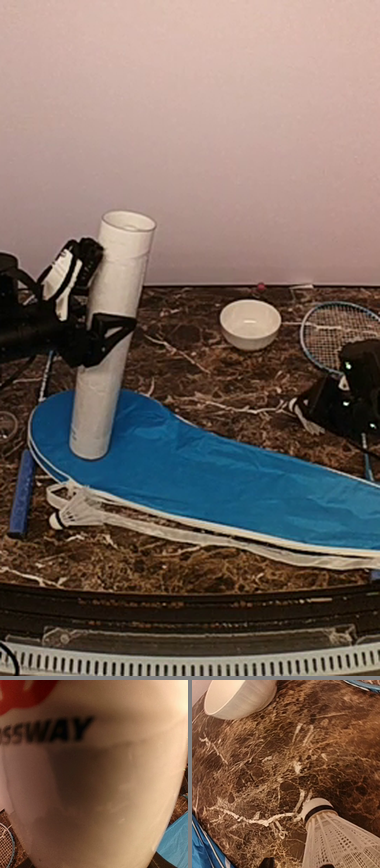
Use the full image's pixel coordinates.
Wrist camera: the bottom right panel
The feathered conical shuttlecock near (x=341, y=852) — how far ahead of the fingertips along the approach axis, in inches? about 0.9 in
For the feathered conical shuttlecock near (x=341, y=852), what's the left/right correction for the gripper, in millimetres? 34 mm right
